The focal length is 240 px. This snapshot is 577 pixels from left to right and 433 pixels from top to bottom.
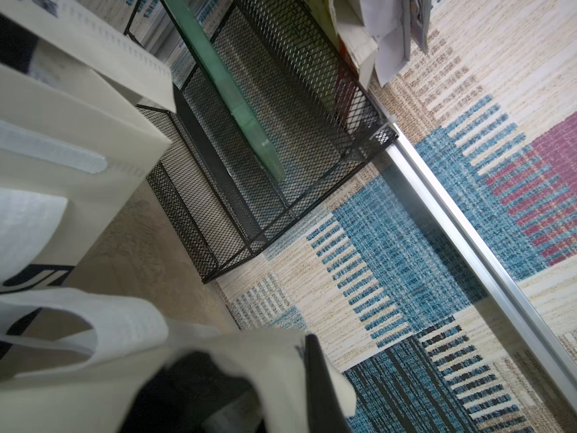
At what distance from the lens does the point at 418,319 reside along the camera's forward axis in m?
0.35

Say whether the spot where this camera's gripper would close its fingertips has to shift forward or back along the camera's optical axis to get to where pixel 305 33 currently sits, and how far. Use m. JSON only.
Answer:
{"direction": "forward", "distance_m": 0.145}

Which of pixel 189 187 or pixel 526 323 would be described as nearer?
pixel 526 323

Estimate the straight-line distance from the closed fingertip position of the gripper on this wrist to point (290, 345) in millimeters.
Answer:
13

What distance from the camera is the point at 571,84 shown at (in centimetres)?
25.3

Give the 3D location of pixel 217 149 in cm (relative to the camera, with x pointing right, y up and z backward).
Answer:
(-12.6, 11.5, -45.4)

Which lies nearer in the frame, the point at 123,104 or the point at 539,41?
the point at 123,104

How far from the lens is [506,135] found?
11.20 inches

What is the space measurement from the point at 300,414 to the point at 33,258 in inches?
4.76

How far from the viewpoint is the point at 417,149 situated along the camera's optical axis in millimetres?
329

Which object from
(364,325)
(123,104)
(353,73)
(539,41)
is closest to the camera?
(123,104)

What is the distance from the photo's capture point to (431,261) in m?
0.34

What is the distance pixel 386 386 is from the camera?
1.257 ft

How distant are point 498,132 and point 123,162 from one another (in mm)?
387

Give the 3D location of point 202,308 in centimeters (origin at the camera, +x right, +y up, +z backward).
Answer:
(-13.9, -14.0, -41.2)

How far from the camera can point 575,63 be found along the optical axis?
0.25 meters

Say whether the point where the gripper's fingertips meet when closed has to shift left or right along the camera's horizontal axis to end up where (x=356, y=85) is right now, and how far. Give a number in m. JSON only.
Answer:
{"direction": "right", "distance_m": 0.054}

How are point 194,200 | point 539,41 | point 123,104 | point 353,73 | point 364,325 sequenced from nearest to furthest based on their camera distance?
point 123,104, point 353,73, point 539,41, point 364,325, point 194,200

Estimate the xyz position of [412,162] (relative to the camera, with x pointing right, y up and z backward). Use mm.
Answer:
(163, 66, -308)

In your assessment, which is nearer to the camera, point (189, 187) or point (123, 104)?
point (123, 104)

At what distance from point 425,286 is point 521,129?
22.3cm

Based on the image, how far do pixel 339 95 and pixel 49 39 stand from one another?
8.68 inches

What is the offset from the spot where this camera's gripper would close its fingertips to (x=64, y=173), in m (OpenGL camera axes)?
(-0.090, 0.065, -0.001)

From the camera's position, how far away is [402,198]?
34.6 centimetres

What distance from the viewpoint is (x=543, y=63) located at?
0.858 ft

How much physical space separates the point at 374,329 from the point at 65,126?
1.362ft

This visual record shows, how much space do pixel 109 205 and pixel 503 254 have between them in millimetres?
411
